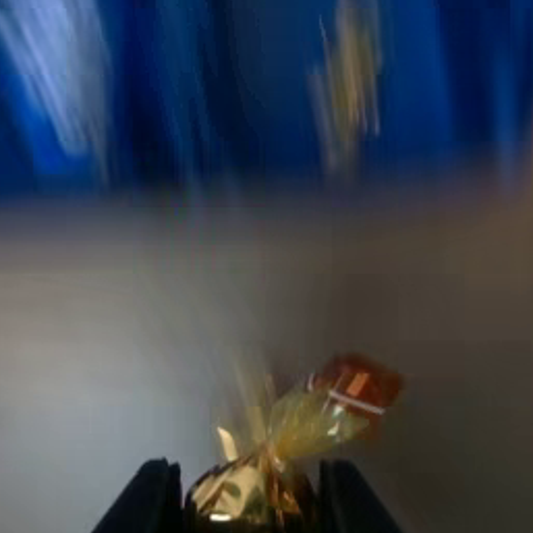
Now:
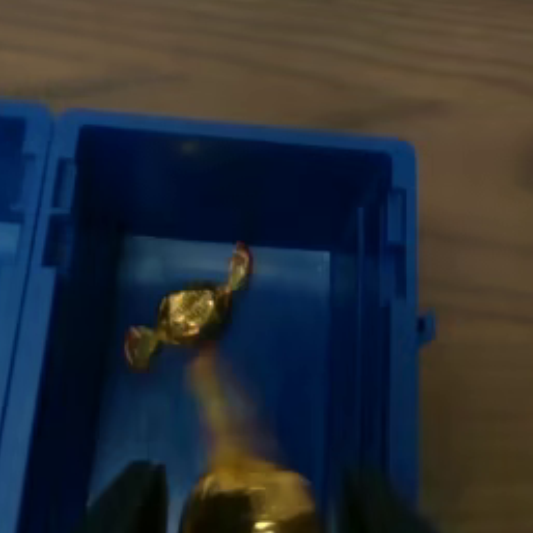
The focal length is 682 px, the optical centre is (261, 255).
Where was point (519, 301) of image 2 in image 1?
out of view
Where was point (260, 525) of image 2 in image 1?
moved
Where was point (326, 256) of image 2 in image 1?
out of view
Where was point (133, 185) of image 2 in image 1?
out of view
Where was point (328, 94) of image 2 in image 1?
out of view
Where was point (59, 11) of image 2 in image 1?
out of view
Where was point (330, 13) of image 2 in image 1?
out of view
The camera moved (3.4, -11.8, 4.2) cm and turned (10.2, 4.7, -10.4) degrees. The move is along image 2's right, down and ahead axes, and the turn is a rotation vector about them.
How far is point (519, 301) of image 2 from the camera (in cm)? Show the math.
Same point in image 1: out of view, so can't triangulate
Estimated depth ≈ 26.6 cm
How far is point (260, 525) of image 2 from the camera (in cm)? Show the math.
Same point in image 1: it moved, so can't triangulate
Estimated depth ≈ 8.6 cm
